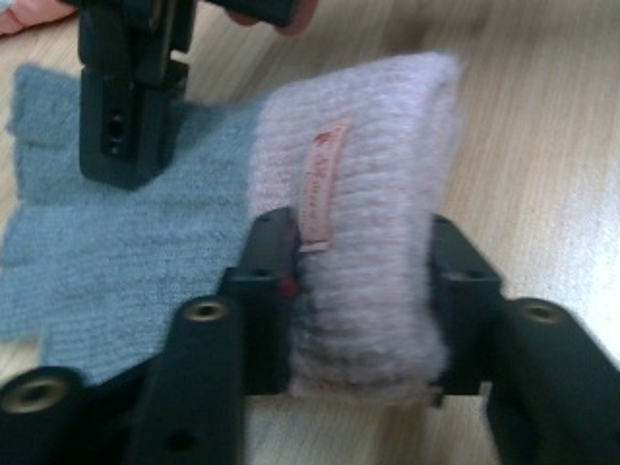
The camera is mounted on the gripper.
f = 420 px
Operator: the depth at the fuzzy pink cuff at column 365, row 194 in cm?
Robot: 9.0
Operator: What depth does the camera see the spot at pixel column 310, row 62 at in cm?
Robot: 17.1
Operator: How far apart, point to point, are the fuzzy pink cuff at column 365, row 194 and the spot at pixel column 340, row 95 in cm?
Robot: 3.0
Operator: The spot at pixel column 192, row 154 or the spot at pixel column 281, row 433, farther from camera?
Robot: spot at pixel column 192, row 154
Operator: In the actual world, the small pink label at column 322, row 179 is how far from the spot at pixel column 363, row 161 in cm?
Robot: 1.0
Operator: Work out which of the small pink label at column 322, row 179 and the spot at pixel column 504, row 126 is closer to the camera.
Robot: small pink label at column 322, row 179
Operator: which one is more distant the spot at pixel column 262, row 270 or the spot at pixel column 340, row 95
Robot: spot at pixel column 340, row 95
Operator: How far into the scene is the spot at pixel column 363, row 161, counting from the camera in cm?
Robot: 9.2
